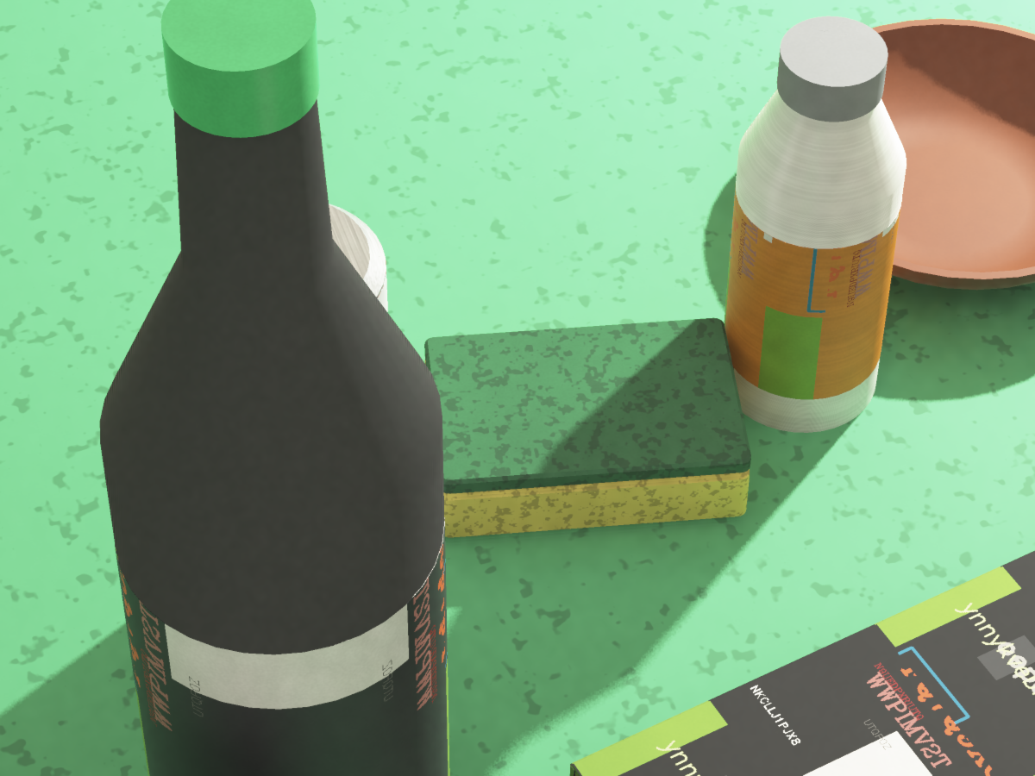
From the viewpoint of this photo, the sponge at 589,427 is 87.5 cm away.
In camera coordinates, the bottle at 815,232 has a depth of 84.7 cm.
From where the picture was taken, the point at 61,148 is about 99.4 cm away.
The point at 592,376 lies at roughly 88.8 cm from the camera.
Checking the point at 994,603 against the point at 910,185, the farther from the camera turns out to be the point at 910,185.
